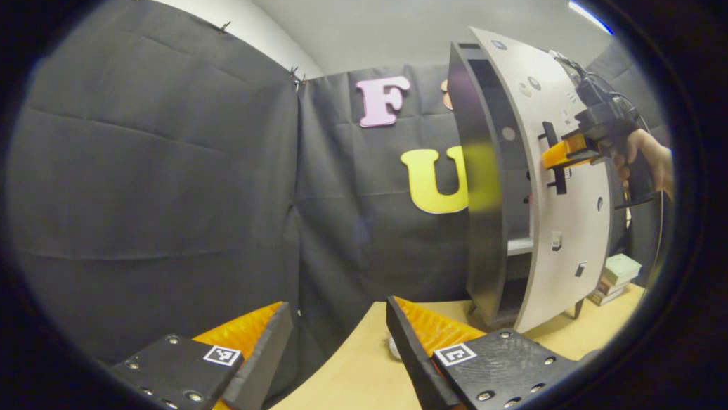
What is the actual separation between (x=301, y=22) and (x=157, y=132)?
8.021ft

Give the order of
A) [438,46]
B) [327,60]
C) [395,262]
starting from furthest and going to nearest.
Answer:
1. [327,60]
2. [438,46]
3. [395,262]

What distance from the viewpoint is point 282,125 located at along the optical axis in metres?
1.030

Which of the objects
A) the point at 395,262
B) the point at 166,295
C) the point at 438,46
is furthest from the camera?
the point at 438,46

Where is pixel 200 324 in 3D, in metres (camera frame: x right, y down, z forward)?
(-0.525, 0.478, 0.503)

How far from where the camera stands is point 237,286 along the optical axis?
686 millimetres

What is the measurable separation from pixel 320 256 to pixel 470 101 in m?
0.914

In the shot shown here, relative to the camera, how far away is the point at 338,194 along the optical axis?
3.307ft

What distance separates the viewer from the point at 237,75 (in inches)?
29.48

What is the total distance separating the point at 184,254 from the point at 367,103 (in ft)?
3.631

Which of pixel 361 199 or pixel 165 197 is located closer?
pixel 165 197

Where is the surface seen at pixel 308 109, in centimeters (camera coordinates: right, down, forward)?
(-30.0, -60.0, 111.2)

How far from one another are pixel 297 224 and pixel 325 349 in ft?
2.744

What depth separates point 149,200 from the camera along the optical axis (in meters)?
0.420

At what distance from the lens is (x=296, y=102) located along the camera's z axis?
116.3 cm

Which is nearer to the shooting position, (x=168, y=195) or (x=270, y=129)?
(x=168, y=195)

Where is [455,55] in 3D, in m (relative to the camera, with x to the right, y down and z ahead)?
(0.277, -0.465, 0.465)

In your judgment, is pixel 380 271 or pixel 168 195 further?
pixel 380 271

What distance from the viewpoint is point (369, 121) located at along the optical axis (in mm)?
1038

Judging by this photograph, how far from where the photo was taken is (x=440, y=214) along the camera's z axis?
0.902m

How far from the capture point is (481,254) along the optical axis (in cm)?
51.8

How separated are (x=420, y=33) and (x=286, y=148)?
7.681ft

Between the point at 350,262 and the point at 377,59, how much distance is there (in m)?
2.825
